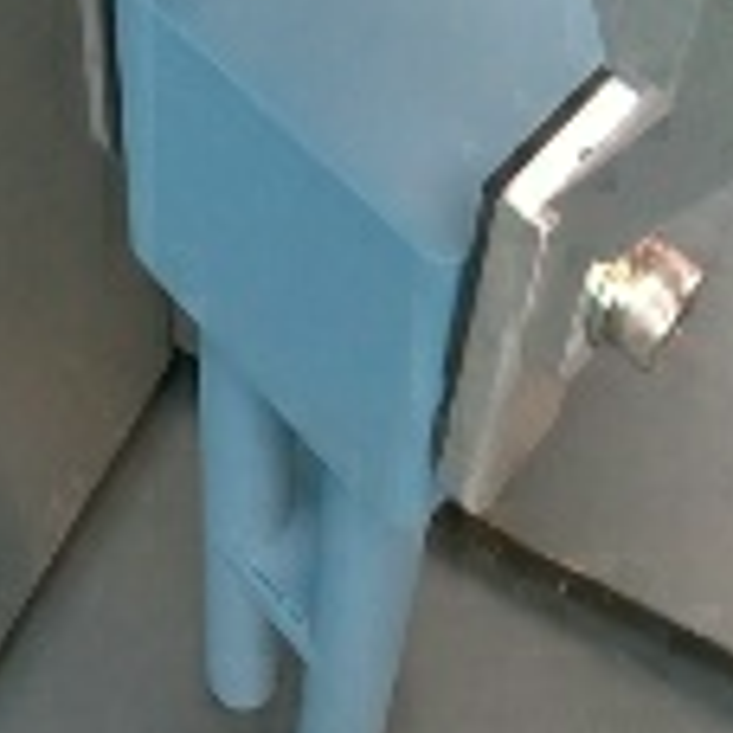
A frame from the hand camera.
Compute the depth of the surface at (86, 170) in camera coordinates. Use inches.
Around 10.8 inches.

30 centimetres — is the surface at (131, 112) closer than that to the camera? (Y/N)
Y.

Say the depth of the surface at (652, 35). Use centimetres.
Around 10.6 centimetres.

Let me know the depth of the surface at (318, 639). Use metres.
Around 0.194 metres.

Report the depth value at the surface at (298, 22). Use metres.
Around 0.140 metres.

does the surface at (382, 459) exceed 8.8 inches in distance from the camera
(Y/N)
N.

